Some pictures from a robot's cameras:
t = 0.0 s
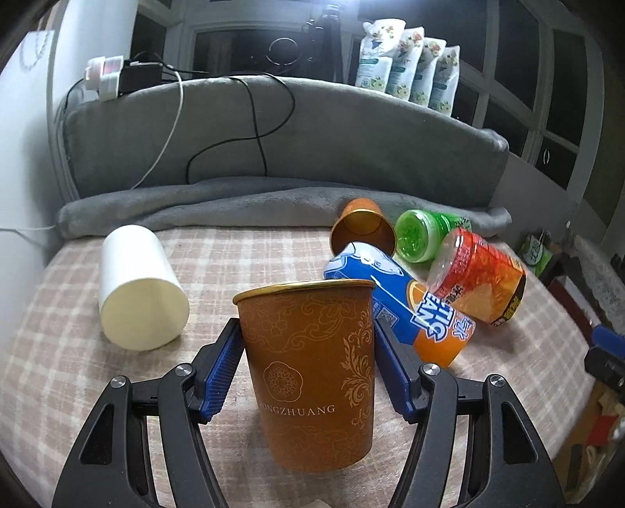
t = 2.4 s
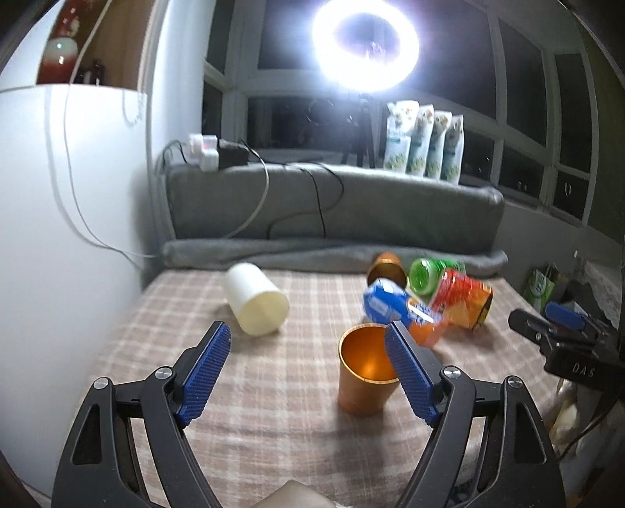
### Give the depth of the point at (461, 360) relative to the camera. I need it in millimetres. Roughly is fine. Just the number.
272

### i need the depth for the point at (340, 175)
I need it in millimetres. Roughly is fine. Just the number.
452

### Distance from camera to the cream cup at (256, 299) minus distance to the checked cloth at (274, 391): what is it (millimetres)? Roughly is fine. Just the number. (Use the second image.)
51

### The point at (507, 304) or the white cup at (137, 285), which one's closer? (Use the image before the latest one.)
white cup at (137, 285)

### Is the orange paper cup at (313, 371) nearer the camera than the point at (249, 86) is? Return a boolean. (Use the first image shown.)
True

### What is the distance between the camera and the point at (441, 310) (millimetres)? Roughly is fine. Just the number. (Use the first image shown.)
147

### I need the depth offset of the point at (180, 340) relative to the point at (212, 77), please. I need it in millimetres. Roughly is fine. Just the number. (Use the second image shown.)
-379

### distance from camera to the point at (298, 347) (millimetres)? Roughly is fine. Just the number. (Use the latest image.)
307

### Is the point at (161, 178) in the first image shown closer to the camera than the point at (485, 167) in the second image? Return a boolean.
True

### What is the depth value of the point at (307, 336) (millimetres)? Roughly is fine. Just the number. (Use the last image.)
327

